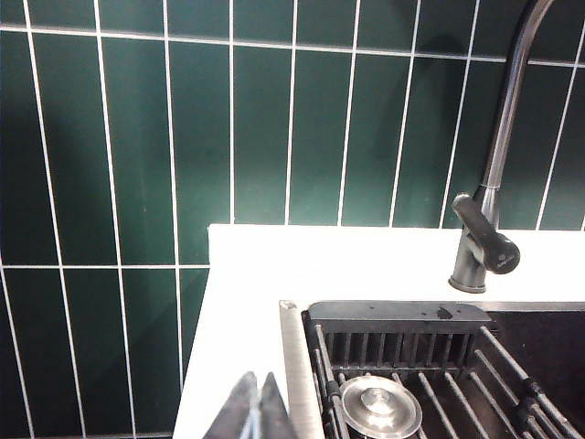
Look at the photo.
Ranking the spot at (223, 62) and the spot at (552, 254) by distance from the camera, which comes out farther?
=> The spot at (552, 254).
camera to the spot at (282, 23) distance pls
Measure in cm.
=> 50 cm.
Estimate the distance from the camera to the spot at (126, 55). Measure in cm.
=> 50 cm.
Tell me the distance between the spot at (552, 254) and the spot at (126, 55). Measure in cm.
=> 67 cm.
